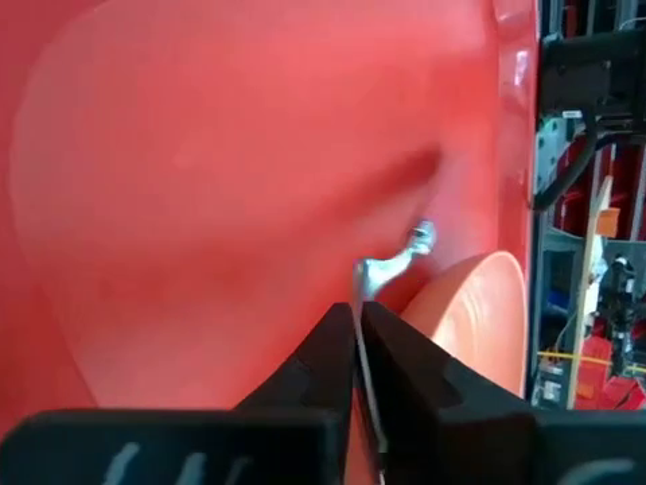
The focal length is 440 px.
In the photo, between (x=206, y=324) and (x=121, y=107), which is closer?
(x=121, y=107)

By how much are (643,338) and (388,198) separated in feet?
14.458

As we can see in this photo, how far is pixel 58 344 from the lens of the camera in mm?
89

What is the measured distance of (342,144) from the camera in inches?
6.40

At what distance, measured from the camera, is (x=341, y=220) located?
0.168 m

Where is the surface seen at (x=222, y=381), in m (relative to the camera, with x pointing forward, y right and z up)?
(0.128, -0.030, -0.041)

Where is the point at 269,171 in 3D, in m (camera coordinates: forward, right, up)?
(0.133, -0.016, 0.022)

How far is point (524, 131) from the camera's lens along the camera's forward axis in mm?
315

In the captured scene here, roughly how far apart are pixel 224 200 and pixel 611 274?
8.287 feet

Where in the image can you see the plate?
(470, 324)

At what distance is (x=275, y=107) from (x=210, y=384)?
0.084 m

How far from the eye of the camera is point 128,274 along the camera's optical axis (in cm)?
9.9

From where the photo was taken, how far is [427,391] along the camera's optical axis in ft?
0.206

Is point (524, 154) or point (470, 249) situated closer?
point (470, 249)

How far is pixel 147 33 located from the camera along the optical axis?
9.6cm

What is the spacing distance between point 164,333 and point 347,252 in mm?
84

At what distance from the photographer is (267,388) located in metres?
0.063

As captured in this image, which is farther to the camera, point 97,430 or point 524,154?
point 524,154
